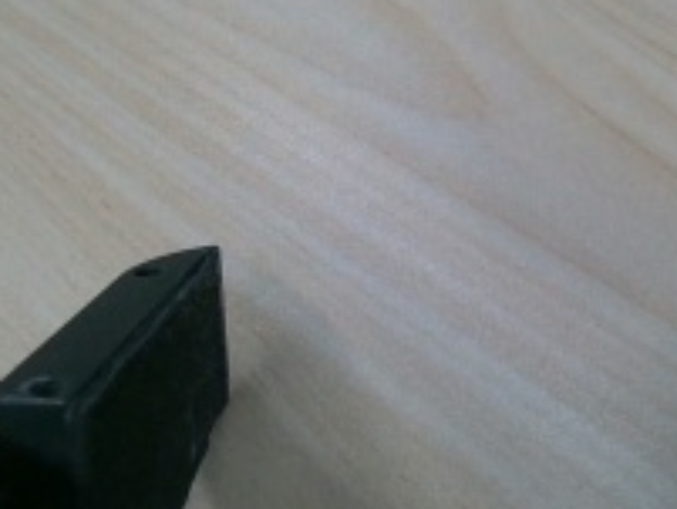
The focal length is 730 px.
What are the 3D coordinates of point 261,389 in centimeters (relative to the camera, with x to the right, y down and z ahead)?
(-1.1, 1.9, 10.9)

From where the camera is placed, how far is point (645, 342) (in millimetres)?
105

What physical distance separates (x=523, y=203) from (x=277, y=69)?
0.170 ft

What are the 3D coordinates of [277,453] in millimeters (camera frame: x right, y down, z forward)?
(-8, 28, 104)

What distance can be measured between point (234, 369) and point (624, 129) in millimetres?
77

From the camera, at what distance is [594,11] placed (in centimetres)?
13.6

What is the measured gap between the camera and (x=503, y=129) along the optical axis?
12.5 centimetres

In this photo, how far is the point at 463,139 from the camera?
0.410 ft

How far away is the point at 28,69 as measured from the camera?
141 mm

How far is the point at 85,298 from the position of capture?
0.12 metres

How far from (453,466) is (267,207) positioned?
5.1 cm

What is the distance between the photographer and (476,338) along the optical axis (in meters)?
0.11

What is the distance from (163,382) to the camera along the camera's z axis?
7.4cm

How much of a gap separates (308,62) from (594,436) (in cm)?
8.2

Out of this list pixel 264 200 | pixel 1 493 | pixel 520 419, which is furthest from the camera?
pixel 264 200

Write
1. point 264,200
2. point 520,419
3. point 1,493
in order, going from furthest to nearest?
1. point 264,200
2. point 520,419
3. point 1,493

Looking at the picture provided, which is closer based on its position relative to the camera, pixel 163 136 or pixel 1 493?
pixel 1 493

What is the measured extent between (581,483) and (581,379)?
0.049 feet

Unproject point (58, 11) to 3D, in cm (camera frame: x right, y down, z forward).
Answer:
(-5.3, -4.7, 14.7)

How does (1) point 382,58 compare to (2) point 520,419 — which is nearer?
(2) point 520,419

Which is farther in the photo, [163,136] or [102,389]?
[163,136]

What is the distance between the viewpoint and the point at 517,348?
0.11 m

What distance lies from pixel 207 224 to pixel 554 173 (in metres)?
0.06
